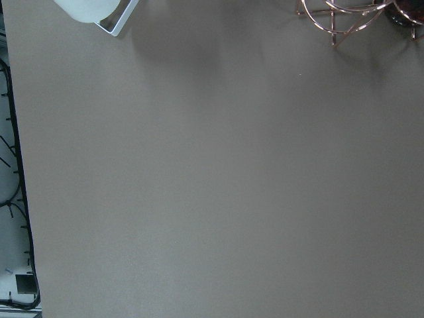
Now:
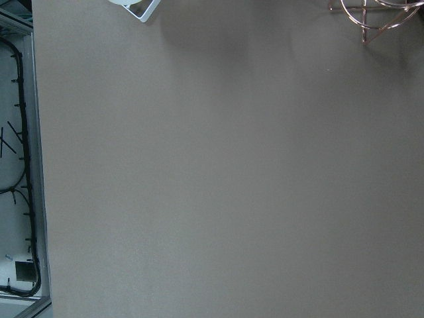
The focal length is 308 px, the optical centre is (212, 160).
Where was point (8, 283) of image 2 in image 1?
[9, 297]
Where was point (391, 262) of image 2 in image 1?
[374, 263]
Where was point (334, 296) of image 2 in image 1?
[319, 300]
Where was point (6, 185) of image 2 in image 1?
[2, 199]
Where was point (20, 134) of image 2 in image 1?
[13, 148]
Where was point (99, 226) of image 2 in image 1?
[84, 241]
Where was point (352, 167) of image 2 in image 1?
[329, 170]
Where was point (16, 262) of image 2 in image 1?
[17, 275]
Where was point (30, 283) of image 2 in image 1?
[32, 295]
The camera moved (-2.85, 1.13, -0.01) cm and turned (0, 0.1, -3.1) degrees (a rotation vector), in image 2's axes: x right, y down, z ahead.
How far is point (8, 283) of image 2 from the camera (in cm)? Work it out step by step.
Same point in image 1: (9, 297)
Lens distortion: small
Corrected for the turn = (9, 297) rotated by (0, -0.1, 3.1) degrees = (1, 286)
Shift in x = 1 - 8 = -7 px, too small to triangulate
Estimated depth ≈ 127.4 cm
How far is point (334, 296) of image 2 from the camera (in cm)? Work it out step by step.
Same point in image 1: (319, 300)
Lens distortion: small
Corrected for the turn = (319, 300) rotated by (0, -0.1, 3.1) degrees = (311, 305)
Shift in x = 311 - 334 = -23 px
Pixels from centre = 311 - 212 = 99 px
Depth = (focal length × move right - pixels from centre × move ahead) / shift = (308 × (-2.85) - 99 × (-0.01)) / (-23) = (-877.8 - (-0.99)) / (-23) = -876.81 / (-23) = 38.1 cm
